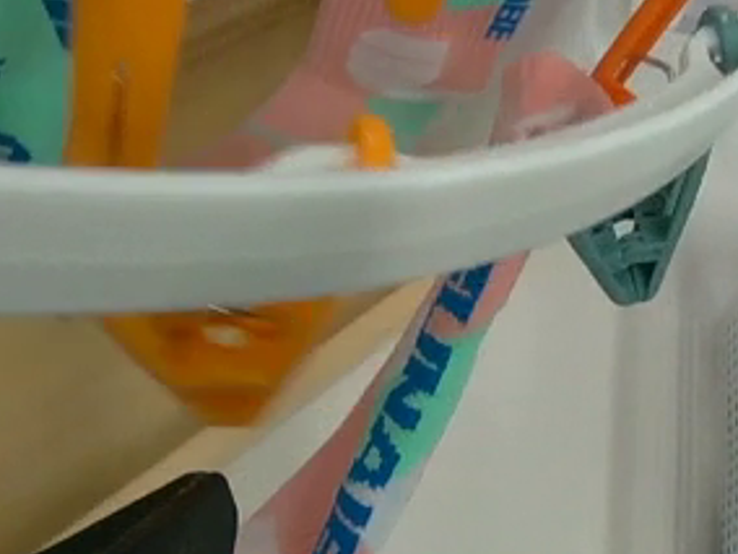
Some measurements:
the point at <695, 349> depth: 71 cm.
which farther the point at <728, 529> or the point at <721, 295>: The point at <721, 295>.
the point at <427, 495> camera depth: 62 cm.
sensor-to-point at <593, 375> distance: 68 cm.
